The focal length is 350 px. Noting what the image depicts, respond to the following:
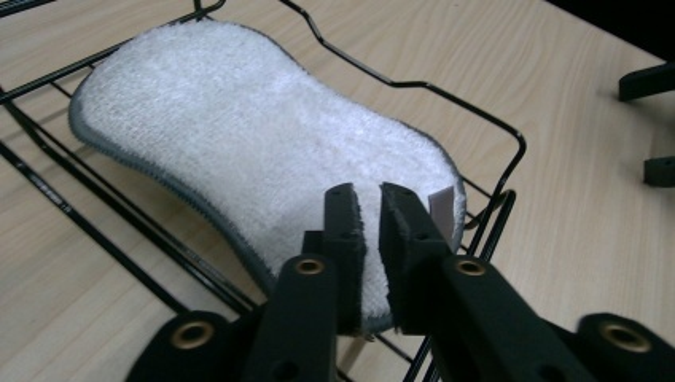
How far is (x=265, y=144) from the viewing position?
0.430 feet

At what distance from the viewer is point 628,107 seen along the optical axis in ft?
0.987

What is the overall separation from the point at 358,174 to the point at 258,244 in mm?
45

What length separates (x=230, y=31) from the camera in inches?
6.34

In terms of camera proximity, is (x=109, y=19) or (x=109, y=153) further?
(x=109, y=19)

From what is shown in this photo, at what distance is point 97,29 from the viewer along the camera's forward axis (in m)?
0.223

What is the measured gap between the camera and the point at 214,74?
14.5 centimetres

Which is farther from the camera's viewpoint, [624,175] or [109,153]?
[624,175]

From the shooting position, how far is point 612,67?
0.335 meters

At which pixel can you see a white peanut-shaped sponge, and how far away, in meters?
(239, 136), 0.131 meters

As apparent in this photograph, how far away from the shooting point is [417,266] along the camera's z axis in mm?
76

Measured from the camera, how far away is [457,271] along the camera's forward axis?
0.069m

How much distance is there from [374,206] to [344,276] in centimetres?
3.9

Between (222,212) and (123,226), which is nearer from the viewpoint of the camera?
(222,212)

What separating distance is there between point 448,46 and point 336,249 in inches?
10.83

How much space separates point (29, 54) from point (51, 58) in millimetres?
11

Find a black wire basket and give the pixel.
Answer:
(478, 120)

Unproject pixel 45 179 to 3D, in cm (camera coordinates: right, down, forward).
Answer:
(-13.8, -0.6, 16.2)

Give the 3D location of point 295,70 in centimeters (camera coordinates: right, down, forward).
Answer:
(-1.9, -5.4, 15.5)
